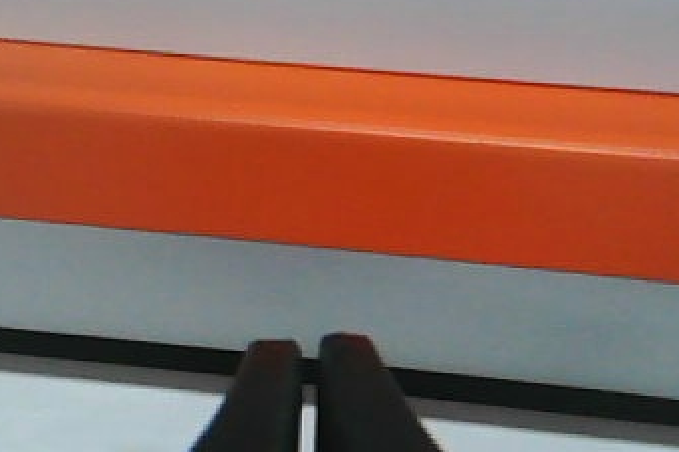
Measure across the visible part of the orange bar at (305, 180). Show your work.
Actual size ≈ 3.2 cm
Opposite edges: (301, 243), (315, 68)
Apparent size = √((315 - 301)² + (243 - 68)²) = 176 px
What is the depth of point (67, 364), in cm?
21.8
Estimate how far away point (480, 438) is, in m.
0.204
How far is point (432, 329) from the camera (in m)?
0.206
